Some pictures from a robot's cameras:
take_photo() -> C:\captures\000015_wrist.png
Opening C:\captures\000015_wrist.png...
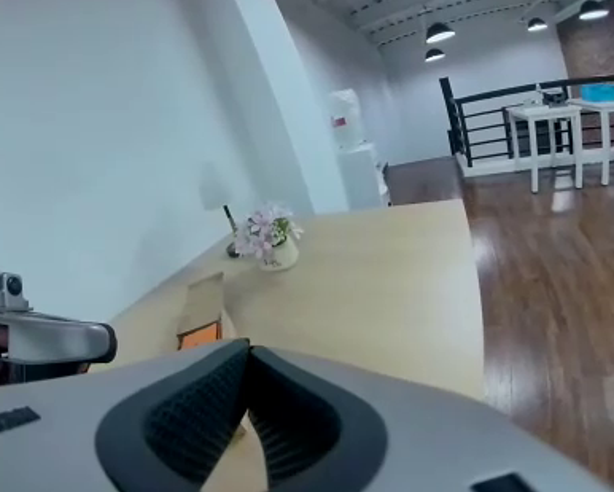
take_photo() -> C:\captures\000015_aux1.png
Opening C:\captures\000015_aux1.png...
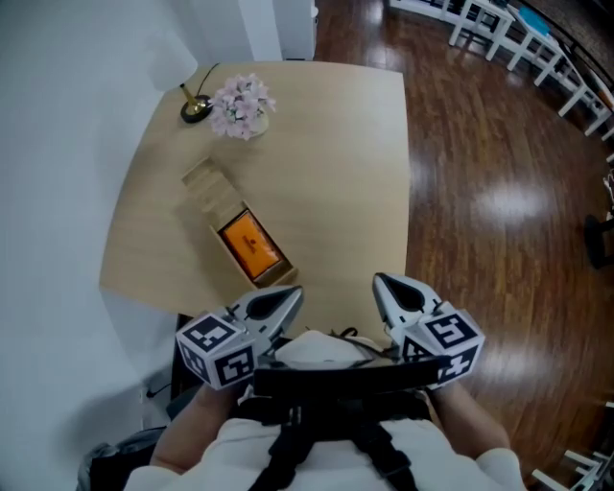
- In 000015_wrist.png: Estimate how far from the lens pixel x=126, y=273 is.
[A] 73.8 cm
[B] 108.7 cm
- A
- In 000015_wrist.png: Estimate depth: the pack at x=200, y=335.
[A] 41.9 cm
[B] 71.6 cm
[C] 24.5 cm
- A
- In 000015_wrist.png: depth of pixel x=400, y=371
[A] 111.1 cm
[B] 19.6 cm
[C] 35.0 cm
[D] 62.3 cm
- C
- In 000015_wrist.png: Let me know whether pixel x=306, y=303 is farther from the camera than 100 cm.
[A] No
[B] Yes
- A
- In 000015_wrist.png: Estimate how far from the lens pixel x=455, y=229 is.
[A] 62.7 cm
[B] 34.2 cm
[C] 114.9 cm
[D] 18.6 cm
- A
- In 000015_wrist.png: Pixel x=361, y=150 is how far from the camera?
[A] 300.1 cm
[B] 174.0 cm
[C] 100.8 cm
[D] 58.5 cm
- B
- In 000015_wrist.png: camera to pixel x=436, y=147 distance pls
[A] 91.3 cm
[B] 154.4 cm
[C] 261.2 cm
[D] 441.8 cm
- D
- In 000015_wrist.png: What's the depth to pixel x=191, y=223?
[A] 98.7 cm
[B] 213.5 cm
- A
